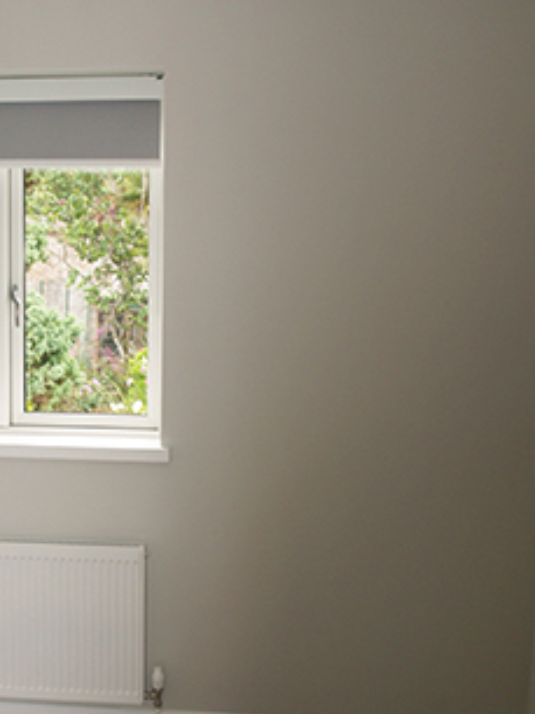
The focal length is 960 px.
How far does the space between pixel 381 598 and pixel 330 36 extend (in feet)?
5.95

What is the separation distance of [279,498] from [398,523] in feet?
1.29

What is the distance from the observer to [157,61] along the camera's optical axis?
123 inches

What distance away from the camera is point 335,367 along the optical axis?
3.15 metres

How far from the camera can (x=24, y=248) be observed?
340cm

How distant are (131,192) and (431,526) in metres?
1.53

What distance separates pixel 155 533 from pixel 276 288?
91cm

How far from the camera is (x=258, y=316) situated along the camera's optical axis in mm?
3149

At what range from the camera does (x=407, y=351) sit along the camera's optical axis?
3.15 m

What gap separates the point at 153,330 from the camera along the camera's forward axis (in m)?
3.38

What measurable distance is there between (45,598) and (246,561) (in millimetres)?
690

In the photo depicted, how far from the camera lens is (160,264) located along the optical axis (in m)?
3.37

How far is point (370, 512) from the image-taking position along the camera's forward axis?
318 cm

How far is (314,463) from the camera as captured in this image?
10.4 feet

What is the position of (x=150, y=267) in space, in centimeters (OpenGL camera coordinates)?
(-41, 31, -338)

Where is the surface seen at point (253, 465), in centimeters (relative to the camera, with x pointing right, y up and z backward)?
(-5, -36, -318)

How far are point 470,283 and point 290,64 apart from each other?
894 mm

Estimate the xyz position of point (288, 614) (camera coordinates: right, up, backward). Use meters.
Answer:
(0.07, -0.87, -3.21)
